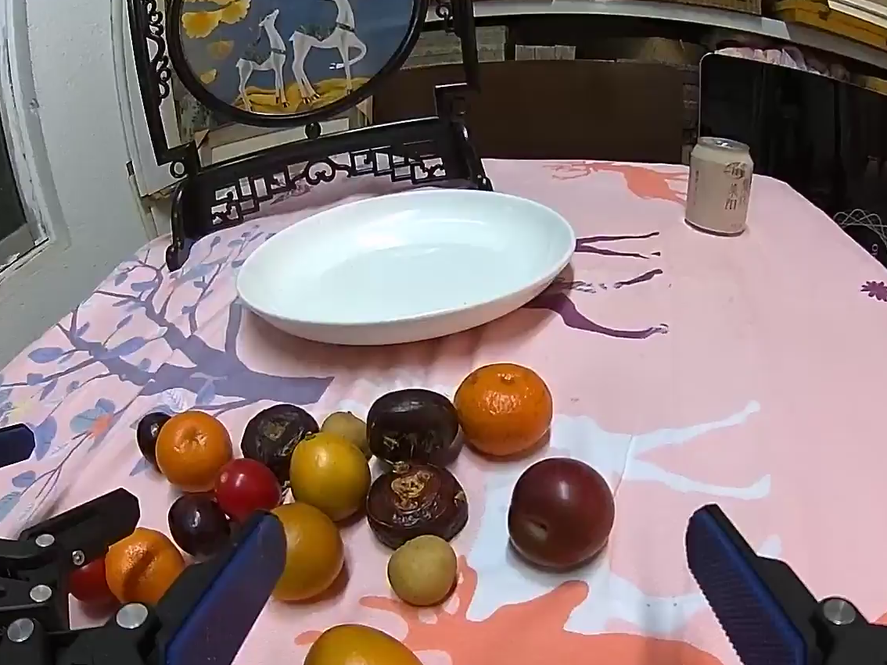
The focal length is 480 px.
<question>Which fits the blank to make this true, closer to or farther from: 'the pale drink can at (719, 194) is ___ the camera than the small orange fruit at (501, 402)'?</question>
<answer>farther from</answer>
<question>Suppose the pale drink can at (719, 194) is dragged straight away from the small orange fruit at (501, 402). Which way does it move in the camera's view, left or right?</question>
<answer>right</answer>
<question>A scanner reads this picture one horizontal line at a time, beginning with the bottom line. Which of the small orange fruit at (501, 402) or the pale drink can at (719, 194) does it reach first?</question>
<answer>the small orange fruit</answer>
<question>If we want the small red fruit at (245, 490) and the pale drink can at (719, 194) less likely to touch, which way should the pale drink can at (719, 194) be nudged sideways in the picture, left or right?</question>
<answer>right</answer>
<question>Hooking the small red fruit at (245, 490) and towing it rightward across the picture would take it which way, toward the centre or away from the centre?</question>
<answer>toward the centre</answer>
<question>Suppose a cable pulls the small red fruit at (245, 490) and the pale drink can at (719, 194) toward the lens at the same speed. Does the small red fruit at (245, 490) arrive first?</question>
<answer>yes</answer>
